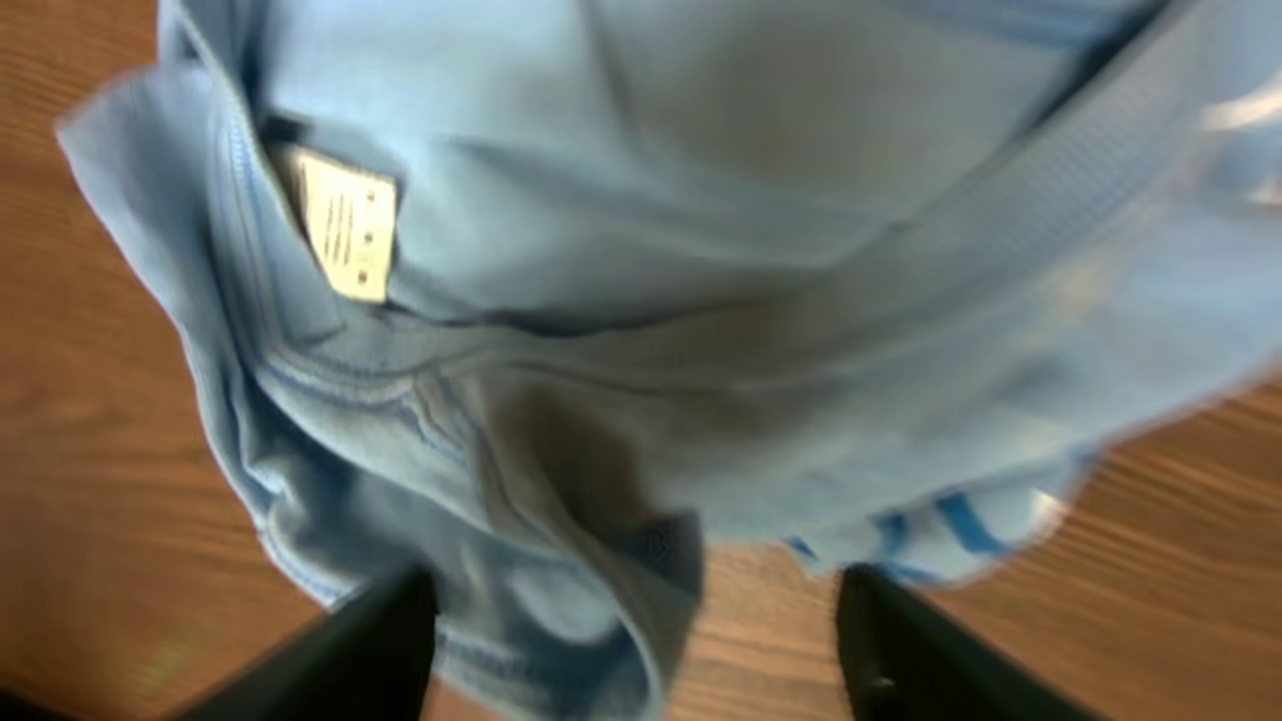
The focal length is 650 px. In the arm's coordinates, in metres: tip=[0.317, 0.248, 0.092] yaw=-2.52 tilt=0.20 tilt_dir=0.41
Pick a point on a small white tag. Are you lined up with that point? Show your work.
Small white tag: at (345, 197)
Where the gripper would land: (678, 444)
Gap right in the image: about -0.070 m
Gap up in the image: about 0.049 m
Image right, in the arm's axes = (cos(yaw), sin(yaw)) = (cos(-2.52), sin(-2.52)) = (-0.813, -0.582)
Image up, in the arm's axes = (-sin(yaw), cos(yaw)) = (0.582, -0.813)
Move = gap right * image right + gap up * image up = -0.070 * (-0.813, -0.582) + 0.049 * (0.582, -0.813) = (0.085, 0.001) m
New position = tip + move = (0.317, 0.248) + (0.085, 0.001) = (0.402, 0.249) m
Length of the move = sqrt(0.085^2 + 0.001^2) = 0.085 m
Lined up (within 0.02 m)? 0.085 >= 0.02, so no
